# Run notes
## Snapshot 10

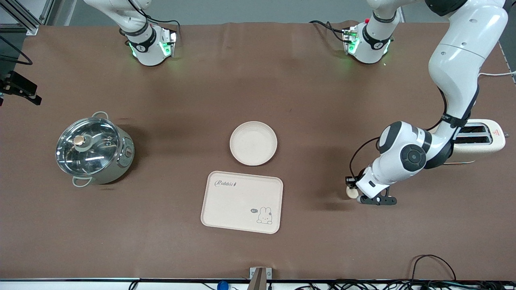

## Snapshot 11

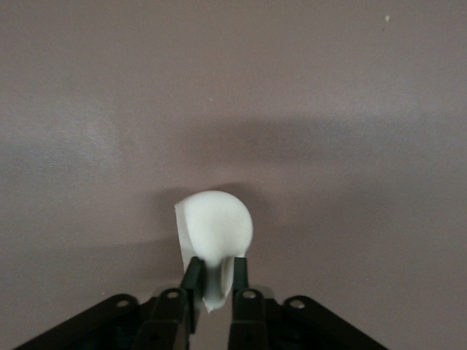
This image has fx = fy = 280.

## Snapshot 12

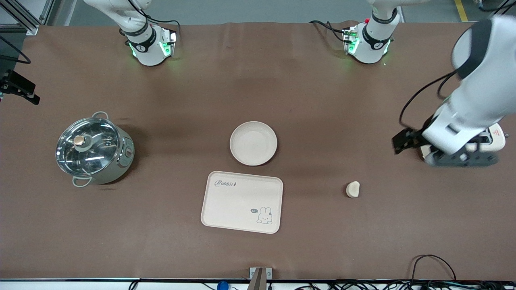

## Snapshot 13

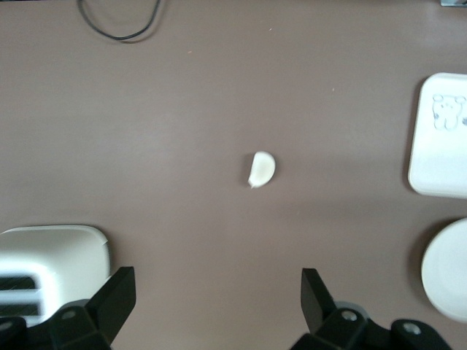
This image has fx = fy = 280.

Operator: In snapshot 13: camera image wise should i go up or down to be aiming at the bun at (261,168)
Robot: up
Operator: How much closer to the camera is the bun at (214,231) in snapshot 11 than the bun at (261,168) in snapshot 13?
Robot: 0.372 m
